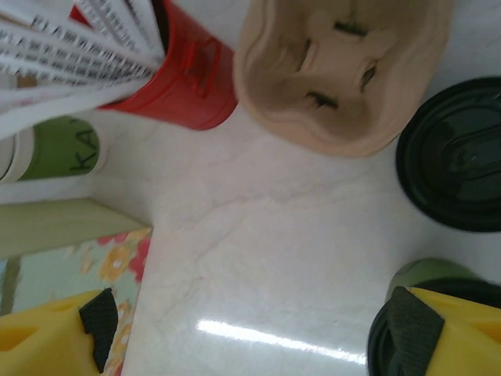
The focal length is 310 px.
Which way should the brown pulp cup carrier slide to get farther from the centre of the photo, right or left?
right

Which half of the picture (left or right) would you mask so that the brown pulp cup carrier stays visible?
left

Moving a pointer leftward across the image, is the black lid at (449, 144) reached after the red cup?
no

If the camera photo were rotated 360 degrees, which side of the red cup would the black lid appear on: right or left?
right

If y grows downward from the top of the photo, does the black lid have a bigger y than the brown pulp cup carrier?
yes

